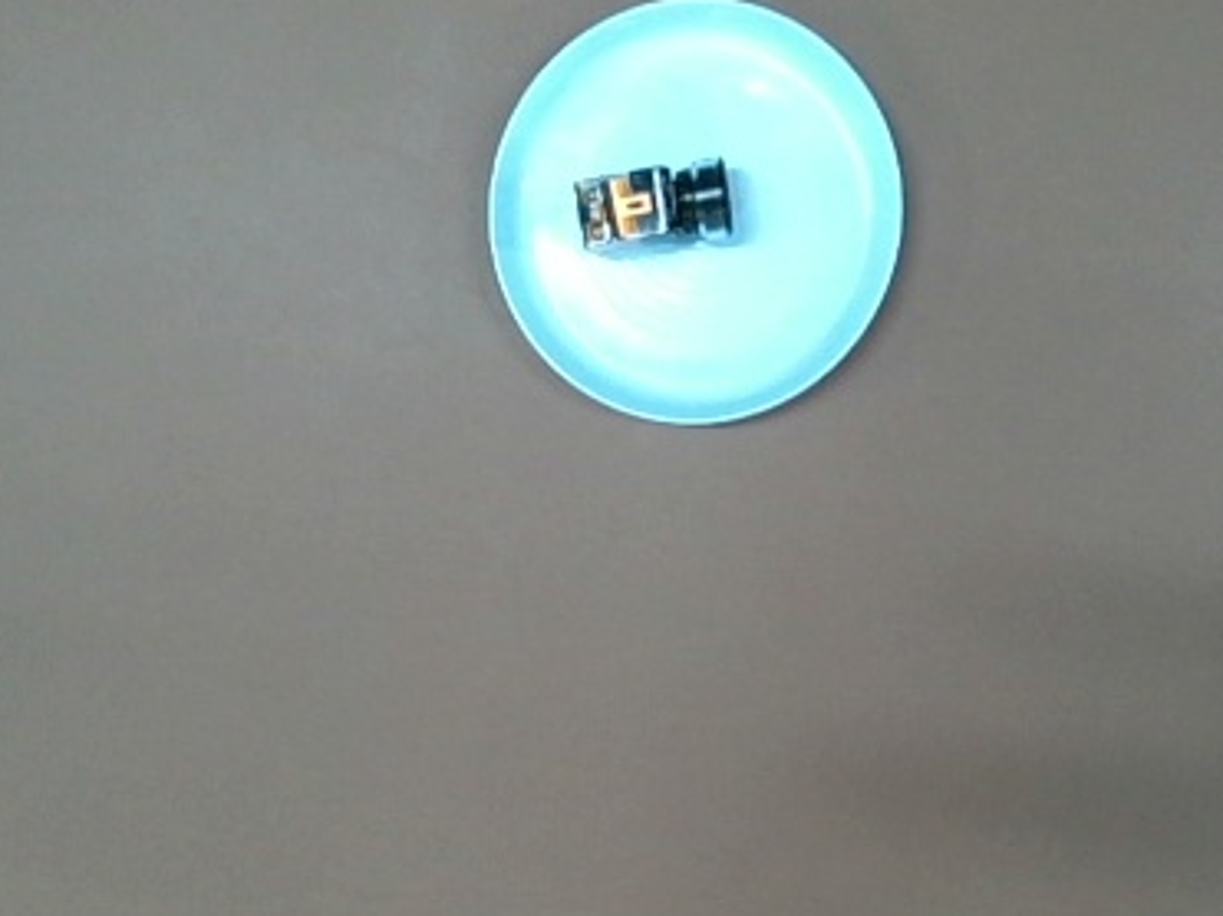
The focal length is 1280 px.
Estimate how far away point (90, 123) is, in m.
0.608
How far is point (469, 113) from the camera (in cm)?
59.1
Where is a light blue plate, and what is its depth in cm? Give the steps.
Position in the image: (700, 334)
Opposite edges: (547, 359), (845, 60)
Apparent size = sqrt((845 - 547)^2 + (359 - 60)^2) = 422 px
Physical size ≈ 18.6 cm
Depth = focal length * physical size / apparent size = 1280 * 18.6 / 422 = 56.4 cm
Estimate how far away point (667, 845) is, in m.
0.636
